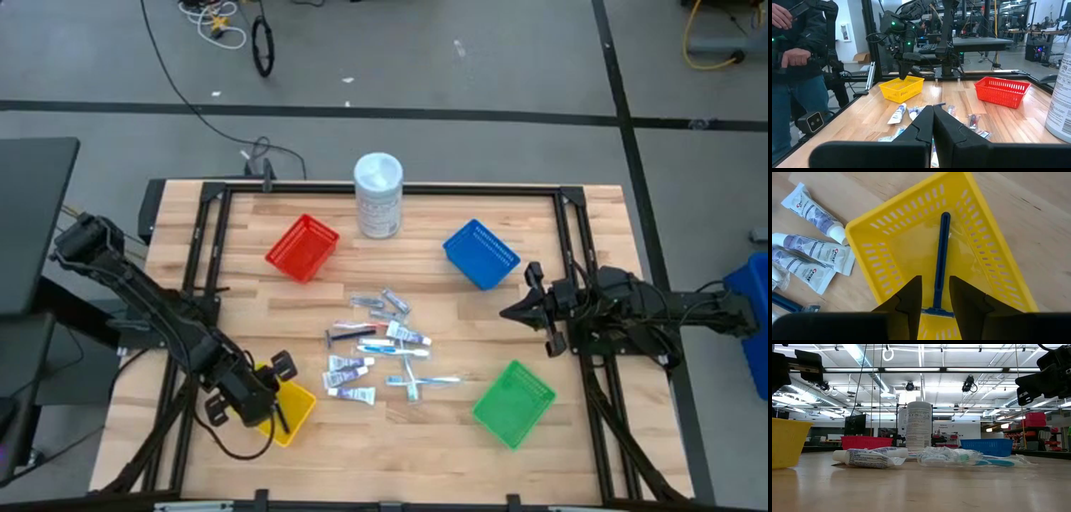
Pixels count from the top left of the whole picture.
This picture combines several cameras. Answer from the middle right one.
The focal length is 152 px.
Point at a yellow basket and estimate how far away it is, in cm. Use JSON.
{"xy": [865, 223], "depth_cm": 13.3}
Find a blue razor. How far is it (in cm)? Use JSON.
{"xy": [941, 256], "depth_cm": 16.8}
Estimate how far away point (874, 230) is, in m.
0.151
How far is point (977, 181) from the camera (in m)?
0.167
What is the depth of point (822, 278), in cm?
19.1
